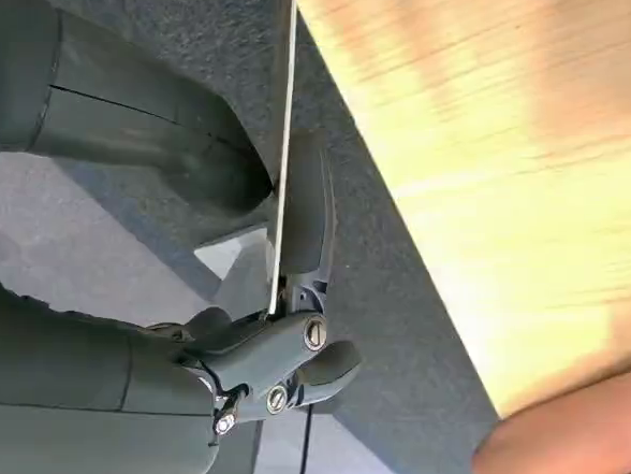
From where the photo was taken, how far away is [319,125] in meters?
1.14

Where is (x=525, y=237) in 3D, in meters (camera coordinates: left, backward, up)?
(-0.122, -0.285, 0.000)

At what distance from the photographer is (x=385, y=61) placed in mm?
210

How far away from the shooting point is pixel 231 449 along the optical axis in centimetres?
112.3

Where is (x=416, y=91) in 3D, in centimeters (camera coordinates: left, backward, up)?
(-4.6, -22.1, 6.7)

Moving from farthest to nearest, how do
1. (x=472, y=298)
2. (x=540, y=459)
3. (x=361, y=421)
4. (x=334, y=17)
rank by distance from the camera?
(x=361, y=421)
(x=540, y=459)
(x=472, y=298)
(x=334, y=17)

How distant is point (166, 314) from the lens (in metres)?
1.89

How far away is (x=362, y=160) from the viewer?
3.949 feet

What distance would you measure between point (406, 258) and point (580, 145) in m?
1.24

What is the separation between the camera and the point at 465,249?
29.9 cm

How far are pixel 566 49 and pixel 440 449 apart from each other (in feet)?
9.09

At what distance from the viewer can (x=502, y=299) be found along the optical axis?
1.091 ft

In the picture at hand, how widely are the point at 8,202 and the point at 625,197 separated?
5.613 feet

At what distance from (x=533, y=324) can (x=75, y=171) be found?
134.8 cm

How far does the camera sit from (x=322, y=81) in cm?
104.7

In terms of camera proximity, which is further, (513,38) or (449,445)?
(449,445)

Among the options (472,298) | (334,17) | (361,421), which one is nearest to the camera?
(334,17)

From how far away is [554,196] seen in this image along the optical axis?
0.26 m

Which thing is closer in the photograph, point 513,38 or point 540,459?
point 513,38

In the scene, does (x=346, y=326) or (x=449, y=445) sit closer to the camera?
(x=346, y=326)

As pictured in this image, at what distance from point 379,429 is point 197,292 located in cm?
135.4

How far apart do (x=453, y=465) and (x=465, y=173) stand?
9.665 feet

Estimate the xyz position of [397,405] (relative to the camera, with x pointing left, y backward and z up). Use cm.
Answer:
(-38.2, -225.4, -79.9)
